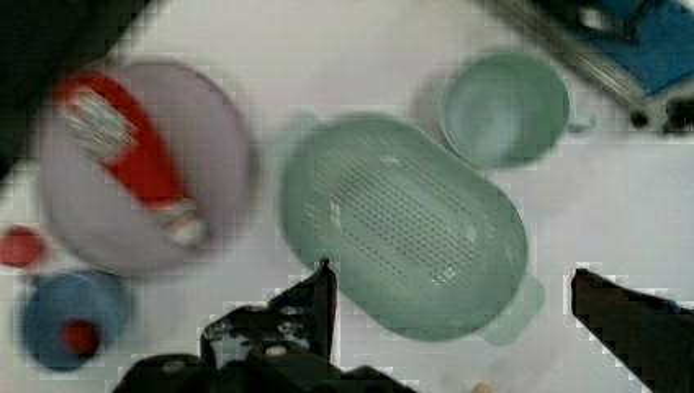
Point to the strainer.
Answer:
(410, 221)

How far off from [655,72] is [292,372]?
60.2 cm

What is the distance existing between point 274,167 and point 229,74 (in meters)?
0.112

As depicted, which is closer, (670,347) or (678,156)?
(670,347)

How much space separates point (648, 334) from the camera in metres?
0.130

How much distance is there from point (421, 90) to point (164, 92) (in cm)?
27.4

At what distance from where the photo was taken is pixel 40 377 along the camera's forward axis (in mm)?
543

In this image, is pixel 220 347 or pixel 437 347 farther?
pixel 437 347

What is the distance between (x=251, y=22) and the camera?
21.69 inches

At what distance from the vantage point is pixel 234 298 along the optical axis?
0.551m

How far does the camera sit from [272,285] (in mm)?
552

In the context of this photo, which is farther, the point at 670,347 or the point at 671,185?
the point at 671,185

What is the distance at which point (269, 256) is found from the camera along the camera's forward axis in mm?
552

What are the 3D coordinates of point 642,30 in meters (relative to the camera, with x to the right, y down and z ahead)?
(0.318, -0.176, 0.556)

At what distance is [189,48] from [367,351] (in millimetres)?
382

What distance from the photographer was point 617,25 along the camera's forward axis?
55.3 centimetres

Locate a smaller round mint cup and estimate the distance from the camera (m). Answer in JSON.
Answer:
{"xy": [503, 105], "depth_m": 0.555}

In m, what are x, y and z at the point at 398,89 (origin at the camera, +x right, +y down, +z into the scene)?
(0.050, -0.112, 0.560)

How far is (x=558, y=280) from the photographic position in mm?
562
